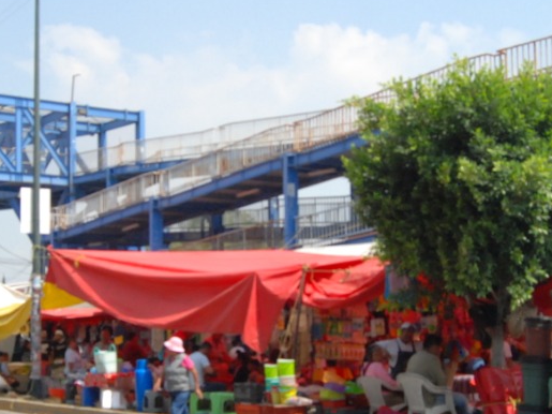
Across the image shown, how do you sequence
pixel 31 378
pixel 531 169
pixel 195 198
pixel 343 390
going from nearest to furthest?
pixel 531 169, pixel 343 390, pixel 31 378, pixel 195 198

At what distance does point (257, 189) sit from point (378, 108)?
80.8ft

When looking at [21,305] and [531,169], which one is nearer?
[531,169]

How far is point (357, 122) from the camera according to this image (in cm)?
1390

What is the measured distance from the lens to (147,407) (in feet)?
64.6

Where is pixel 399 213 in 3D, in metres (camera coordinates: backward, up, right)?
(-12.59, -0.09, 1.44)

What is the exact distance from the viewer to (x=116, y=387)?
2044cm

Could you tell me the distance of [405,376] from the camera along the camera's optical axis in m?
13.3

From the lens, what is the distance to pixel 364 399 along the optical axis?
1514 cm

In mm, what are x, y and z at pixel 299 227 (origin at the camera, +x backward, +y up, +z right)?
(-34182, -677, 745)

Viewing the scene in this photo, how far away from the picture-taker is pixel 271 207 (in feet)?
125

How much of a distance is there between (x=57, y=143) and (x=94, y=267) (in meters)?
35.2

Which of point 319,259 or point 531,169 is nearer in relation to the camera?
point 531,169

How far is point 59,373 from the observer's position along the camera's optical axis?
24.9 m

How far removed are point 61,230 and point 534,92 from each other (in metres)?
35.1

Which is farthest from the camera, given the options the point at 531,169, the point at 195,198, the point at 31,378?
the point at 195,198

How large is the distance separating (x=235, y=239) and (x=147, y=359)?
15.9 metres

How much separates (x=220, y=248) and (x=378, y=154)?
2501cm

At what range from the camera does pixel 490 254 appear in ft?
38.7

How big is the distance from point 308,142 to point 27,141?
25726 millimetres

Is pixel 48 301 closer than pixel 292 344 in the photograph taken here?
No

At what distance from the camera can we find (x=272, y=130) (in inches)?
1359

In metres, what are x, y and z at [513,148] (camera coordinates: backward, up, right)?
(-11.76, 0.63, 2.59)
